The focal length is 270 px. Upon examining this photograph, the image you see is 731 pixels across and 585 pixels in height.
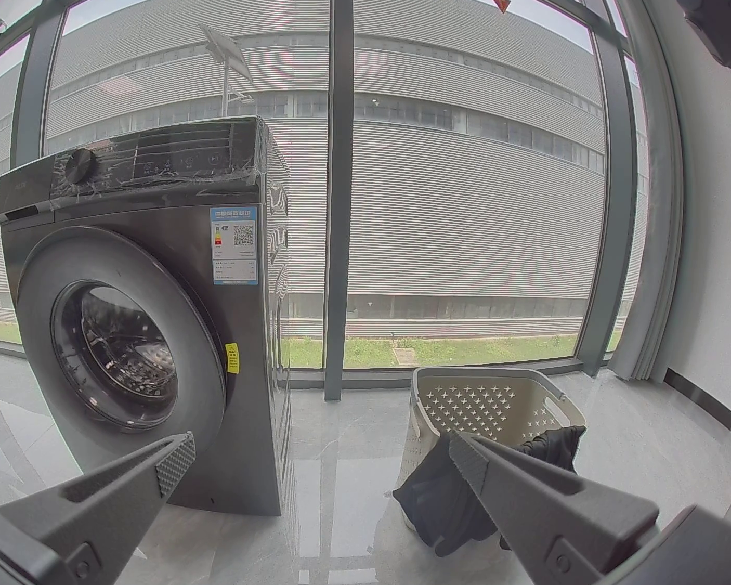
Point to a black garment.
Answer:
(441,506)

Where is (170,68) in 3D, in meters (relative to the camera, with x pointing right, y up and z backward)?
(-0.732, 0.927, -0.710)

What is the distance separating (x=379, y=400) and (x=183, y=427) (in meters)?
0.829

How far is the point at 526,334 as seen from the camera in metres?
1.339

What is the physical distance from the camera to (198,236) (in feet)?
1.074

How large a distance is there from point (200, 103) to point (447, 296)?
129.1 centimetres

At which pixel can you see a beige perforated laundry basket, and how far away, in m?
(493, 400), 0.699 m

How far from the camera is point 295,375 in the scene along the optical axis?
110.8cm

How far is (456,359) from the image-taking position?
1293mm

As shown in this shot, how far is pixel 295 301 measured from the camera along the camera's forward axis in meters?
1.044

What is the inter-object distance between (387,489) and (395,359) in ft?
2.031

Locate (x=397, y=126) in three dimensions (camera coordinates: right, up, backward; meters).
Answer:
(0.142, 0.633, -0.954)

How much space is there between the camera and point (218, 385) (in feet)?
1.134

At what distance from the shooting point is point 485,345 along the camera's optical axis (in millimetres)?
1304

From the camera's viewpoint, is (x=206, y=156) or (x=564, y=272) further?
(x=564, y=272)

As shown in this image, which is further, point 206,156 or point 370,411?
point 370,411

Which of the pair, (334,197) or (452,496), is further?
(334,197)

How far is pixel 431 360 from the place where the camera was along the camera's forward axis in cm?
126.4

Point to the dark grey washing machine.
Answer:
(149, 320)

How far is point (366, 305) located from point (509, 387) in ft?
2.051
